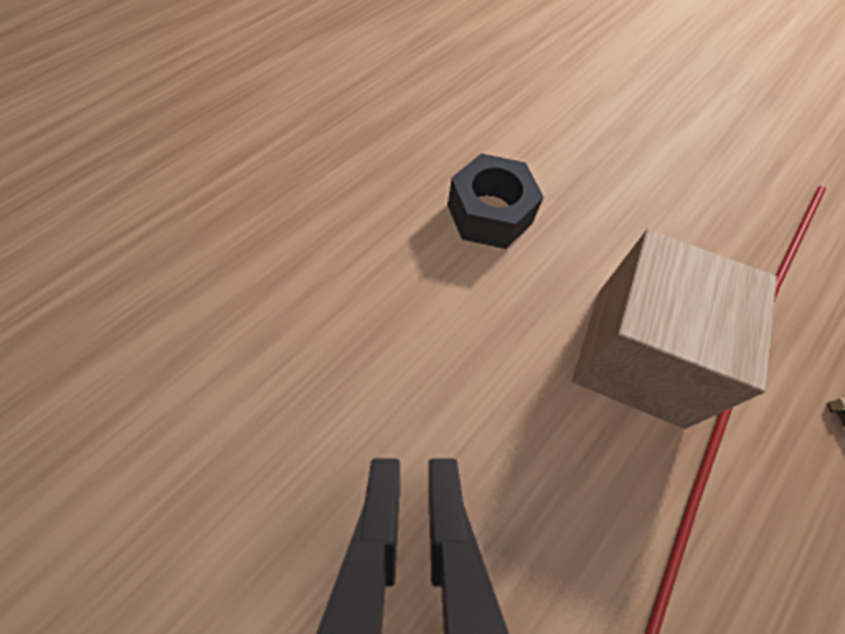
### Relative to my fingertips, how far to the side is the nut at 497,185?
right by 4.2 centimeters

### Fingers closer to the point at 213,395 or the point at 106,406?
the point at 213,395

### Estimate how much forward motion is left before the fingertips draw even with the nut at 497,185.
approximately 13.0 centimeters

